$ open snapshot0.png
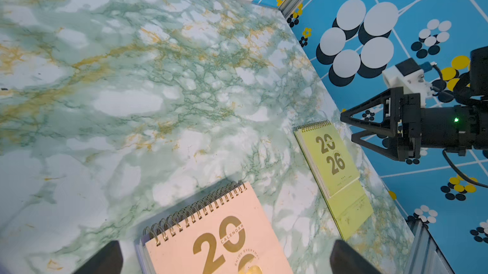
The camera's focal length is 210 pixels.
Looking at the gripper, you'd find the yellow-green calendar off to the right in this shot.
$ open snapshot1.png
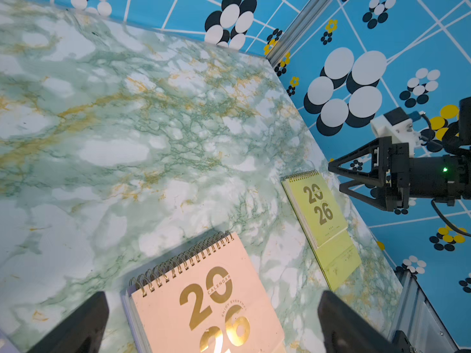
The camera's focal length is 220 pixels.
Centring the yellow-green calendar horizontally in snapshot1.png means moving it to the left.
